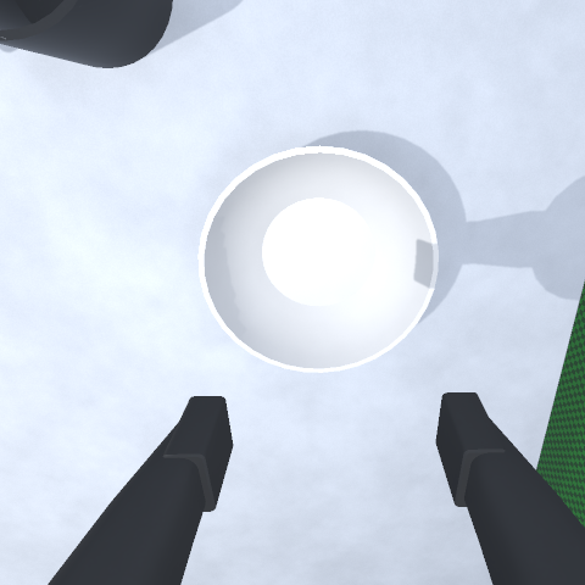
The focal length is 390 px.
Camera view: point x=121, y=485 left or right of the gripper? Left.
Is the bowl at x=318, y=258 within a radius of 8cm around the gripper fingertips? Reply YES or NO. NO.
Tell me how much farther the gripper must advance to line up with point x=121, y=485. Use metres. ~0.130m.
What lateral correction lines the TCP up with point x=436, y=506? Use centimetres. 9.3cm to the right.
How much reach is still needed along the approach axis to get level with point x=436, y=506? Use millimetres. ~144mm.
